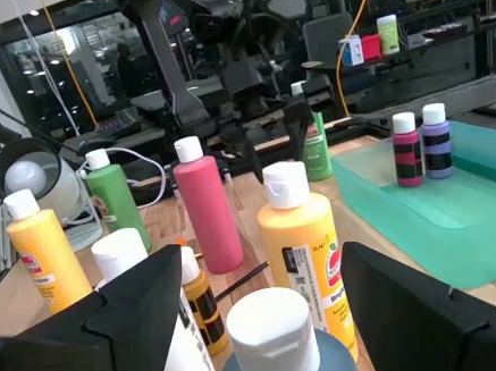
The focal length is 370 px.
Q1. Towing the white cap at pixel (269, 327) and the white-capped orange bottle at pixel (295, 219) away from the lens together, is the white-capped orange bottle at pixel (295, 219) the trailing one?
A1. No

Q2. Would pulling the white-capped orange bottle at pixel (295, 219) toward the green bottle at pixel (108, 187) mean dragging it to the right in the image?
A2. No

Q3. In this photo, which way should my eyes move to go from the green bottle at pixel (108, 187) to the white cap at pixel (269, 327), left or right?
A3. Right

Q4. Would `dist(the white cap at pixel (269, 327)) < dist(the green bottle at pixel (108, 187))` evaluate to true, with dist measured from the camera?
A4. Yes

